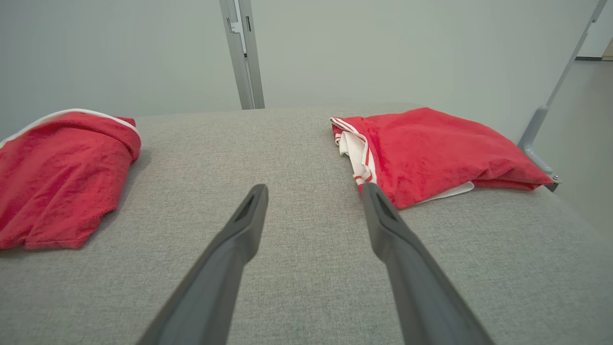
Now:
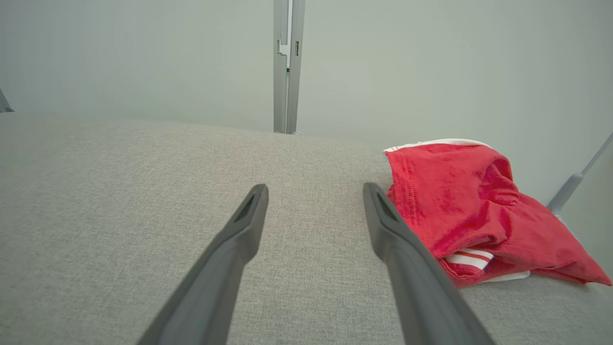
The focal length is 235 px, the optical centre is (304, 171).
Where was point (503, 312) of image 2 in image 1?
[454, 221]
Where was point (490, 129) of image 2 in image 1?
[452, 75]
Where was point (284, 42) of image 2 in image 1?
[234, 19]
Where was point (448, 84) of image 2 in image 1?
[404, 36]
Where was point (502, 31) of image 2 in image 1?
out of view
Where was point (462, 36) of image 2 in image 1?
out of view
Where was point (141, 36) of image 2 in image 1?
[89, 38]
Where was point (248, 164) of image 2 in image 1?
[209, 139]
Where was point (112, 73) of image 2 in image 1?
[67, 82]
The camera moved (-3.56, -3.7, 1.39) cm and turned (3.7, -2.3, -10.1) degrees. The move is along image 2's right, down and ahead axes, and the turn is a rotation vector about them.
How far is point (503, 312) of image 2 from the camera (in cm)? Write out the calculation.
Match in image 1: (454, 221)
Lens distortion: too large to triangulate
Estimated depth ≈ 19.4 cm
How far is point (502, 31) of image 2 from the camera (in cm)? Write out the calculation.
Match in image 1: out of view, so can't triangulate
Estimated depth ≈ 56.7 cm
